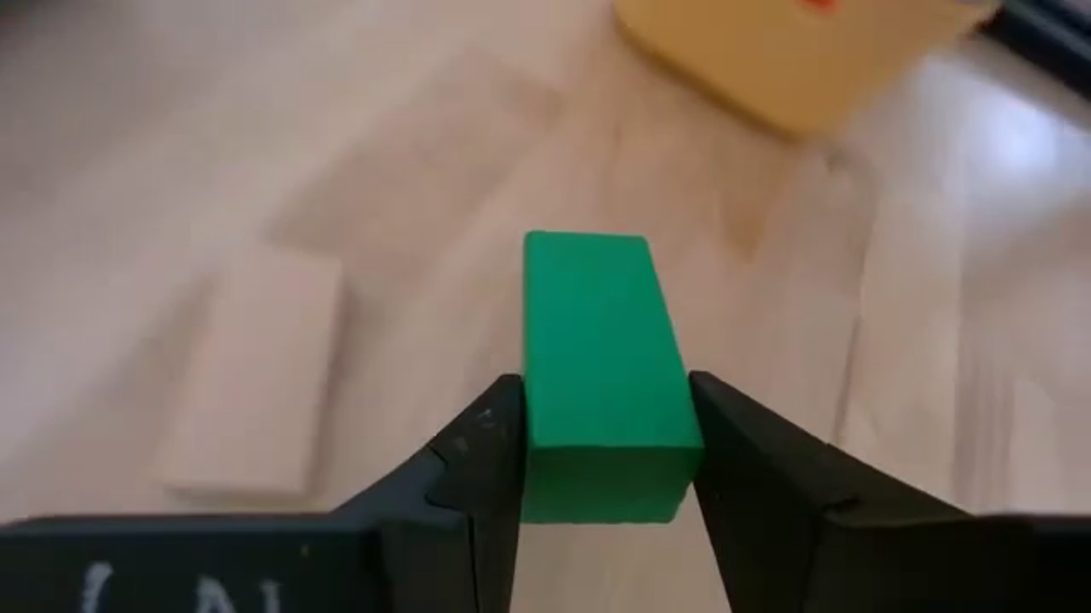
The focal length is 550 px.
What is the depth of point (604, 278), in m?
0.117
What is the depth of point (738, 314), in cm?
19.2
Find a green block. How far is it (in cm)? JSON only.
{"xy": [616, 448], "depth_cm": 8.7}
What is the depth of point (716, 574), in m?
0.148
